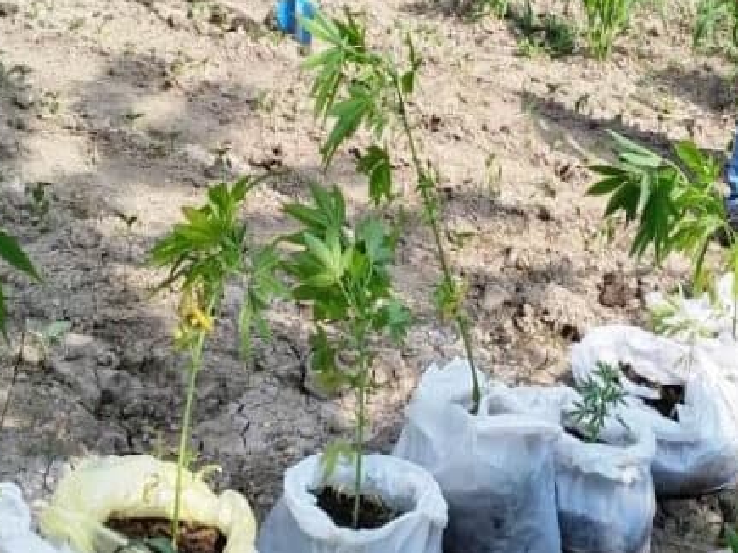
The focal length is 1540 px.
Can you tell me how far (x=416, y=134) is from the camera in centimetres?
511

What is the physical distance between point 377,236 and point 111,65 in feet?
8.87

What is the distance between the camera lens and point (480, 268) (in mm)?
4300

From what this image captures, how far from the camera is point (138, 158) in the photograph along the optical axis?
4.54m

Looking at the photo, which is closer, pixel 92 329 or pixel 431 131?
pixel 92 329

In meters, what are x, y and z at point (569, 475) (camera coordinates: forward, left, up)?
(3.09, -0.40, -0.40)

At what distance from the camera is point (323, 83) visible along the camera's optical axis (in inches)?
112

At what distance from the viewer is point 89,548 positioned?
255 centimetres

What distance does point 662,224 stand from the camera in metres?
3.38

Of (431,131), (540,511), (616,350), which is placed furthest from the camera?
(431,131)

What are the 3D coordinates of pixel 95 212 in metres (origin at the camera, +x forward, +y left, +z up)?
(4.18, 0.73, 0.17)

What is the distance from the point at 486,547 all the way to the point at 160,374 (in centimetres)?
93

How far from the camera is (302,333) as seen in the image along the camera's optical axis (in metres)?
3.83

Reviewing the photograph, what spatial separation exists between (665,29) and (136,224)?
3.23m

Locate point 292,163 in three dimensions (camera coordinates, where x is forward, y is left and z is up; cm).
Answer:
(471, 23, 34)

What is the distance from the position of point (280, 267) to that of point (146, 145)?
2.22 metres

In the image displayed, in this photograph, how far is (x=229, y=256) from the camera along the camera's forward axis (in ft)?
8.09

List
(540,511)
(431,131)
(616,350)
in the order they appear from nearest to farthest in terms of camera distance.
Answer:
(540,511) → (616,350) → (431,131)

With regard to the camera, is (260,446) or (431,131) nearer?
(260,446)

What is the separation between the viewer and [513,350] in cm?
388

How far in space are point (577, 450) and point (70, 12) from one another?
3.16 meters

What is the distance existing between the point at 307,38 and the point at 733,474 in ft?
8.68
